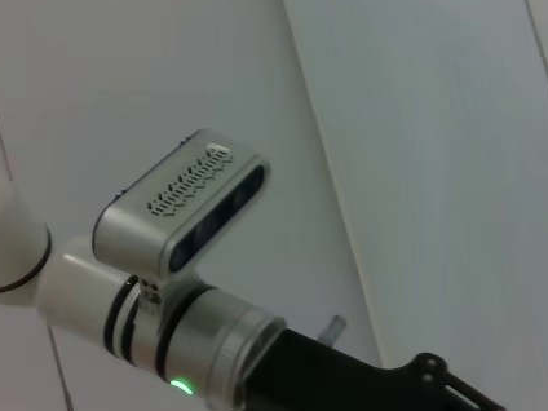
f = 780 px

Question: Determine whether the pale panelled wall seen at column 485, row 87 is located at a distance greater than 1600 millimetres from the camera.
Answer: no

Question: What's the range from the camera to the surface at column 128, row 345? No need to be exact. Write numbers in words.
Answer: four hundred forty-eight millimetres

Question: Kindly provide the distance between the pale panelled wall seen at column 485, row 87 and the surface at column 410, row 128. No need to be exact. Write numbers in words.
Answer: one hundred forty-two millimetres

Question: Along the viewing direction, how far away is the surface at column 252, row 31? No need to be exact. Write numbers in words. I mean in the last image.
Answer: one thousand ninety-one millimetres

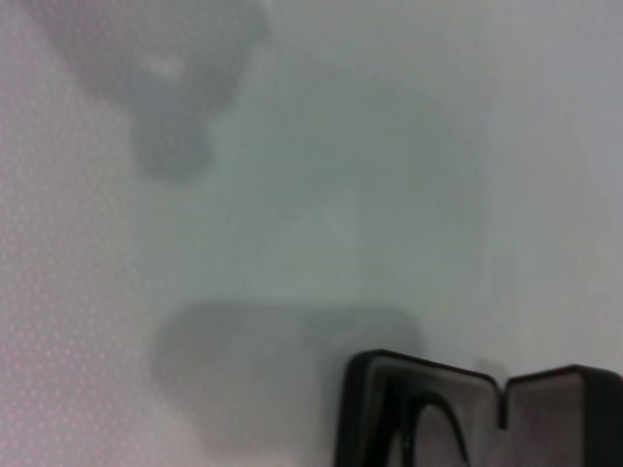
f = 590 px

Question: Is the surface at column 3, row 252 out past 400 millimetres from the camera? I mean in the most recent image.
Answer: no

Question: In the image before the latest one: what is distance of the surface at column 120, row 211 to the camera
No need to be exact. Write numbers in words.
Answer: four hundred two millimetres

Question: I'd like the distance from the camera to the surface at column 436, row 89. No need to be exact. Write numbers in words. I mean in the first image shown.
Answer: eight hundred eighty millimetres

